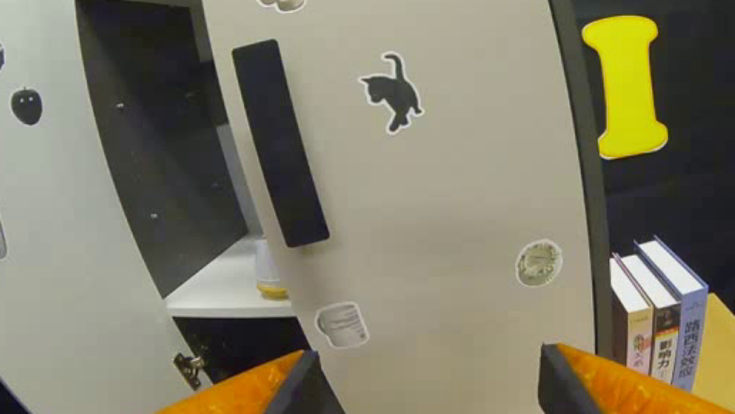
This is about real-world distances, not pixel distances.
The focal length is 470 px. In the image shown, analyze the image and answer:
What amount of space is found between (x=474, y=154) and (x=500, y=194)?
1.69 inches

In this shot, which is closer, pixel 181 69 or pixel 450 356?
pixel 450 356

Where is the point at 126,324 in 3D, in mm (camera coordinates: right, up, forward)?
(-272, -156, 446)

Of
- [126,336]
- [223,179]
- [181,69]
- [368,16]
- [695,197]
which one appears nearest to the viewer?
[368,16]

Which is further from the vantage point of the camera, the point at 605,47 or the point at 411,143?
the point at 605,47

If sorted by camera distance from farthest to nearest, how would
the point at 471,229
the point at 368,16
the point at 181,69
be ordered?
the point at 181,69
the point at 471,229
the point at 368,16

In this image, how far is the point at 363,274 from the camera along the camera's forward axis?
0.359 metres

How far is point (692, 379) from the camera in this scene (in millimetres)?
463

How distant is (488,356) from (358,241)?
0.179 m

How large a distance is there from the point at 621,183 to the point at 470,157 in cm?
66.5

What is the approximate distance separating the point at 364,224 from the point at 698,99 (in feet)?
2.725

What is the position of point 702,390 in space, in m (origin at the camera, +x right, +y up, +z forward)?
(0.482, -0.338, 0.494)

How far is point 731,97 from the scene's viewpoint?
2.368 ft

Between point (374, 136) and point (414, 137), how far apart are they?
1.16 inches

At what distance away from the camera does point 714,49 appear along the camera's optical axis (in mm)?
690

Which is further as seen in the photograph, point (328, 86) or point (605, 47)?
point (605, 47)

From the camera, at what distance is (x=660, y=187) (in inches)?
32.52

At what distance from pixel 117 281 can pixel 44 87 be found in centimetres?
24.7

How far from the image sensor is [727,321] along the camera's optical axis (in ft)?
2.008

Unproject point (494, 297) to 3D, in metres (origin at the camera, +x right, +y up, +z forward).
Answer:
(0.107, -0.091, 0.375)

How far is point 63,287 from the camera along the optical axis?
373 mm

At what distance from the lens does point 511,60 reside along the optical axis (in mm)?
312

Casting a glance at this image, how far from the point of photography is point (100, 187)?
45.2cm
